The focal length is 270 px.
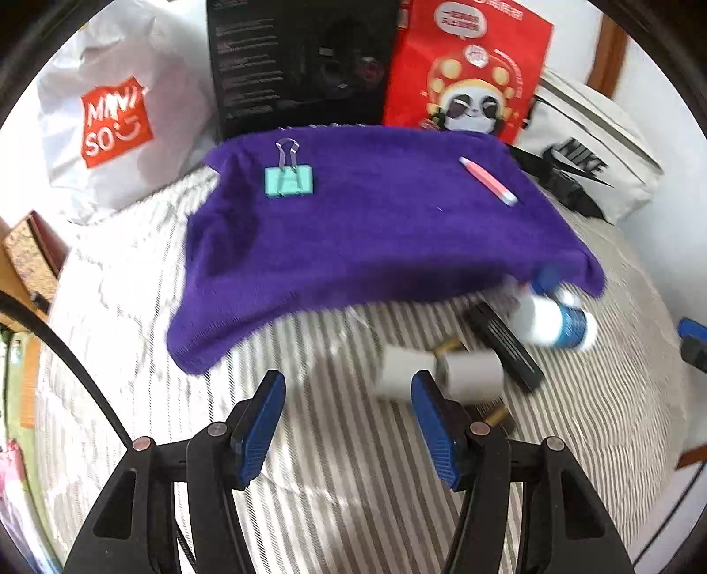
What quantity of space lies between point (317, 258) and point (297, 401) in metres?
0.101

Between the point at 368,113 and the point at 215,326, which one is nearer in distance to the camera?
the point at 215,326

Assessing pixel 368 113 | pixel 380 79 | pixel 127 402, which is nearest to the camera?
pixel 127 402

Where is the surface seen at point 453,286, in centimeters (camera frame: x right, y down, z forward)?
(7.1, -1.4, 17.7)

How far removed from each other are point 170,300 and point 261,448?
155mm

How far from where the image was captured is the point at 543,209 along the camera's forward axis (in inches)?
9.05

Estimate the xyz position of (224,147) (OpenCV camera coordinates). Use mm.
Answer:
(-129, -164, 224)

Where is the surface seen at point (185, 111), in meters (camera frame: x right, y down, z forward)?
(-0.174, -0.208, 0.192)

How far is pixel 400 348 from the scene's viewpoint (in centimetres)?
14.4

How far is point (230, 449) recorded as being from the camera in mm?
67

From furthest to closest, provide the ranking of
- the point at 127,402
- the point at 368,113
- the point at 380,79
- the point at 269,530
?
the point at 368,113, the point at 380,79, the point at 127,402, the point at 269,530

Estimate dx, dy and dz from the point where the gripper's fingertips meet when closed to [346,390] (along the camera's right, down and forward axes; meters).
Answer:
(-0.002, 0.014, 0.024)

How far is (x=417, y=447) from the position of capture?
139mm

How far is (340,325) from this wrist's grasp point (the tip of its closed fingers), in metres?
0.051

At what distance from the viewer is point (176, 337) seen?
13.8 centimetres

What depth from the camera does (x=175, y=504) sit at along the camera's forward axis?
0.347 ft

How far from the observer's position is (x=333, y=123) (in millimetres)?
287

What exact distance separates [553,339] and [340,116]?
0.330 metres

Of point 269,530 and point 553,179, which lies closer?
point 269,530

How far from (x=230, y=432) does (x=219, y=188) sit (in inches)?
7.50

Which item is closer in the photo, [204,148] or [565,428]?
[565,428]

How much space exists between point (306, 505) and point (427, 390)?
96 millimetres

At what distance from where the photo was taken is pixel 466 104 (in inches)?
10.32

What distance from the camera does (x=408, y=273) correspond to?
16.0 cm

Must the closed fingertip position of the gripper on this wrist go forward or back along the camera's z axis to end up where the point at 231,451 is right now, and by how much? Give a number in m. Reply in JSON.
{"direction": "back", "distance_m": 0.064}

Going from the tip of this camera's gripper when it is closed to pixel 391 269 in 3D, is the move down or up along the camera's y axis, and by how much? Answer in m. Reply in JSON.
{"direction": "up", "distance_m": 0.057}

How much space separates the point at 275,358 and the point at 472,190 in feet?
0.870
